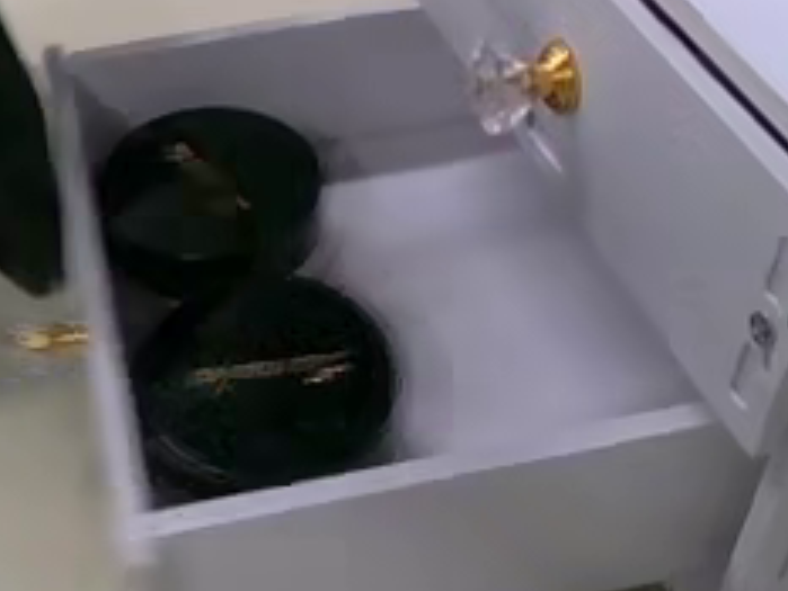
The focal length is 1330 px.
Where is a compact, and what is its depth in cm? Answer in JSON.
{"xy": [211, 190], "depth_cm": 29.8}
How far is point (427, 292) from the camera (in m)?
0.320
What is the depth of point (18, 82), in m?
0.285
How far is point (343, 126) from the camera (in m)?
0.342
